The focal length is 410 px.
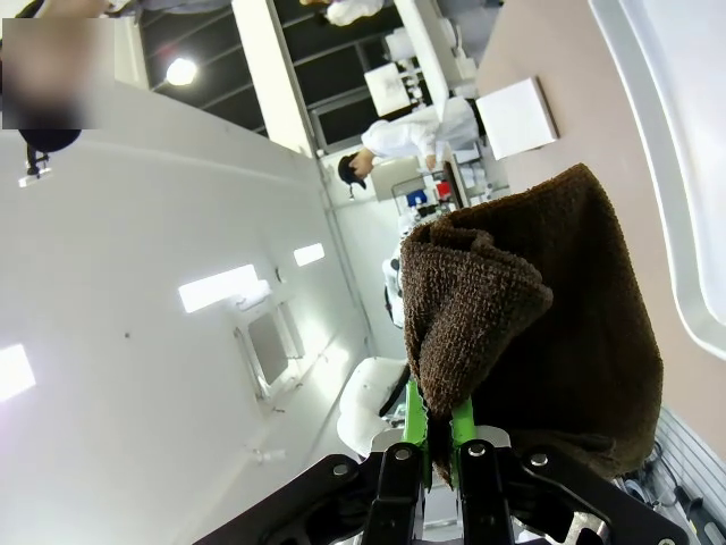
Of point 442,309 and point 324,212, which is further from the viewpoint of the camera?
point 324,212

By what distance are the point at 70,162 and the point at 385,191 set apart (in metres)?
4.71

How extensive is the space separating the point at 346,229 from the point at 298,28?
10.938 ft

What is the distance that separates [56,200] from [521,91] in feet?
6.35

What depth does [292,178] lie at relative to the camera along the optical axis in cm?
499.8

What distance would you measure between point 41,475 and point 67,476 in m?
0.13

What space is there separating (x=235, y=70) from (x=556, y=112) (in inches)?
234.47

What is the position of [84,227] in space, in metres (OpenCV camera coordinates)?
(-1.327, -0.280, 1.706)

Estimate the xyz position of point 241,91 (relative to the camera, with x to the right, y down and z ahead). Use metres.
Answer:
(-1.669, -2.790, 5.377)

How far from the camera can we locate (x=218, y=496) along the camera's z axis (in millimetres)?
2013

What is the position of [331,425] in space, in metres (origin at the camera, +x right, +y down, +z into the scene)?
(-0.240, 1.343, 3.817)

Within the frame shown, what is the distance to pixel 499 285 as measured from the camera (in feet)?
0.36

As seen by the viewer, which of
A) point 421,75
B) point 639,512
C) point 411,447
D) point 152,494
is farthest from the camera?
point 421,75

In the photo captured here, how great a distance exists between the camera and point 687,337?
1.047 ft

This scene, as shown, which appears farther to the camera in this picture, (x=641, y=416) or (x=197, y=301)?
(x=197, y=301)

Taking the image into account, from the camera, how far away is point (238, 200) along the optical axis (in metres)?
3.45

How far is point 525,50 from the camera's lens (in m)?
0.53

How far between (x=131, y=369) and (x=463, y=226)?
2034 mm

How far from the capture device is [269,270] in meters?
3.60

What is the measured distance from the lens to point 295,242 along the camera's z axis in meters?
4.41

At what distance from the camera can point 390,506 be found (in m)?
0.08

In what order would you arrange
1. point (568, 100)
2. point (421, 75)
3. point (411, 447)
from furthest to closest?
1. point (421, 75)
2. point (568, 100)
3. point (411, 447)

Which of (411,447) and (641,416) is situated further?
(641,416)
